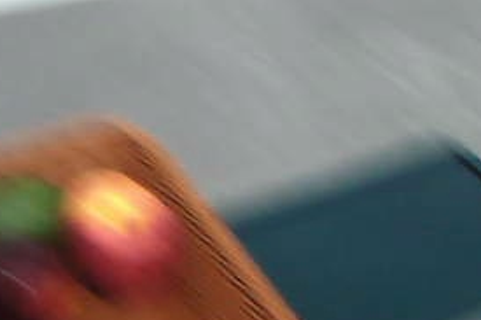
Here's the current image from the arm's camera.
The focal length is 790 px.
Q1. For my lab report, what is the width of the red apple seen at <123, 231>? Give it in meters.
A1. 0.092

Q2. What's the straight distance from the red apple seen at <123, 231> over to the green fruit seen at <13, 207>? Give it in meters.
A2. 0.081

